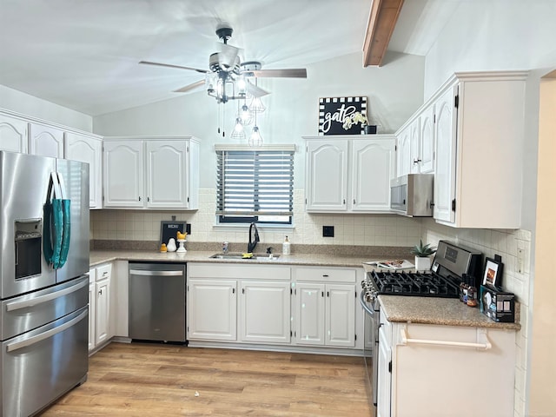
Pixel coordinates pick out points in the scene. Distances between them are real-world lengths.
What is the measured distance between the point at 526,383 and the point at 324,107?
3.01 metres

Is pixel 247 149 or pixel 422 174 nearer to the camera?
pixel 422 174

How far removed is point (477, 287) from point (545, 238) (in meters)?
0.75

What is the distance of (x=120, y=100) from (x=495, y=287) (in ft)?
12.7

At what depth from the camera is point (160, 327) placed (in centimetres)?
371

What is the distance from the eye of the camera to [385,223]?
4.02 metres

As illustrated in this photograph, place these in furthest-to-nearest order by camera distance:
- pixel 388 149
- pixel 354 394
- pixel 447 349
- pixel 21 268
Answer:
pixel 388 149, pixel 354 394, pixel 21 268, pixel 447 349

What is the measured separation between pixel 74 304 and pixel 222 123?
7.84 ft

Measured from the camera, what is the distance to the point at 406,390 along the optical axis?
2.01 metres

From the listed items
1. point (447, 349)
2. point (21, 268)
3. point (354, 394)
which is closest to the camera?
point (447, 349)

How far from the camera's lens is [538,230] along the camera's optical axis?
1800 millimetres

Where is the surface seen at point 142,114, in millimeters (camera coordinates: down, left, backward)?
(-1101, 1577, -4305)

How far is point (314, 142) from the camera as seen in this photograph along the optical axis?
3773 millimetres

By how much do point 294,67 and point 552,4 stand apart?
2615 millimetres

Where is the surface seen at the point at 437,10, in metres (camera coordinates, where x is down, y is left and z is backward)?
(-1.56, -1.26, -2.91)

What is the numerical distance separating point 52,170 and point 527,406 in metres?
3.16

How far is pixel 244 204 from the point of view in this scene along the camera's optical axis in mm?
4273

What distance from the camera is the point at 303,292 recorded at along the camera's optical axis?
3574 millimetres

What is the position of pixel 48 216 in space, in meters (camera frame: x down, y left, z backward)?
(0.06, 1.57, -2.52)

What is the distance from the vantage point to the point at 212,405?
271 centimetres

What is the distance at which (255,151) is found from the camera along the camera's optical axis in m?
4.21

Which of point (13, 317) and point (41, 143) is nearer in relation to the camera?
point (13, 317)
